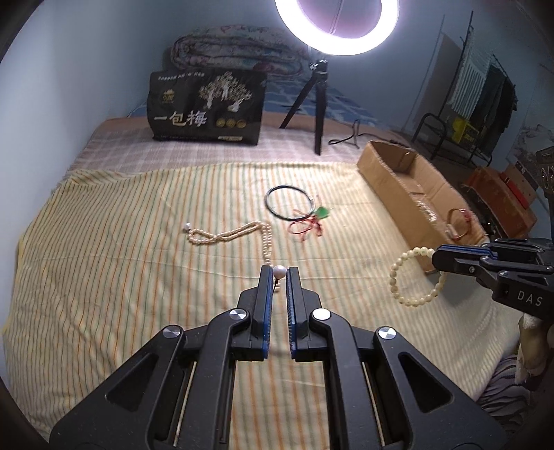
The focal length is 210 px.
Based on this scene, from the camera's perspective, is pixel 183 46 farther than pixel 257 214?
Yes

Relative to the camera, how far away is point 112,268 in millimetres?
182

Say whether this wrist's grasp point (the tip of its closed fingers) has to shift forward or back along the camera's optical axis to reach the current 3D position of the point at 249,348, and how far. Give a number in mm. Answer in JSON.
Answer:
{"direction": "back", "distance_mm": 65}

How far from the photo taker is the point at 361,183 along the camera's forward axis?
0.367 metres

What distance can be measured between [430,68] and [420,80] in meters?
0.223

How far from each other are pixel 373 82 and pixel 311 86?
5.427 feet

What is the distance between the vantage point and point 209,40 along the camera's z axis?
0.728 meters

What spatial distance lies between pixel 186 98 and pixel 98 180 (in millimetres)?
218

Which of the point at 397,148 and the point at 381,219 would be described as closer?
the point at 381,219

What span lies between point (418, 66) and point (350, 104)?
1407mm

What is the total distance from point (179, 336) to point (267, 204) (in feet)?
0.776

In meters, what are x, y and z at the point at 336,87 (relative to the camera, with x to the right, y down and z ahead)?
(0.499, -1.107, 1.515)

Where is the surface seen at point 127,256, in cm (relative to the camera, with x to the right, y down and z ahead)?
(-17.0, 4.3, 19.6)

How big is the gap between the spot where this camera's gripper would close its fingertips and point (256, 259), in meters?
0.105

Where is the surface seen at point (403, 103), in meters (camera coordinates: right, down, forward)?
(1.280, -1.164, 1.661)

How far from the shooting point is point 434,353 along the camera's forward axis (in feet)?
0.548

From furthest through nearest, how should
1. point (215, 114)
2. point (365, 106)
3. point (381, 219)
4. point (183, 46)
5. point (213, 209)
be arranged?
1. point (365, 106)
2. point (183, 46)
3. point (215, 114)
4. point (381, 219)
5. point (213, 209)

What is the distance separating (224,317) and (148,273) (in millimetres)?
165

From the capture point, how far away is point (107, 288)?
6.50 inches

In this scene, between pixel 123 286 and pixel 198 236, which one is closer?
pixel 123 286

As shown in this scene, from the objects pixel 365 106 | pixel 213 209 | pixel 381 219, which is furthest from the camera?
pixel 365 106

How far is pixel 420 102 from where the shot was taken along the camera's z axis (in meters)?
1.642

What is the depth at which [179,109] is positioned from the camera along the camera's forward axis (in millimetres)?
339

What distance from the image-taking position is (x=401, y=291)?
22.6 centimetres

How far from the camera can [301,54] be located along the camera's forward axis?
87.3 centimetres

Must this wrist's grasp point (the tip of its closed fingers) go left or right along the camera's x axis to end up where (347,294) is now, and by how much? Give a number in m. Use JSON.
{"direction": "right", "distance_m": 0.078}

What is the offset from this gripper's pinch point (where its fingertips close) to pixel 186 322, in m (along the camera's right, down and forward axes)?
(-0.085, 0.062, 0.039)
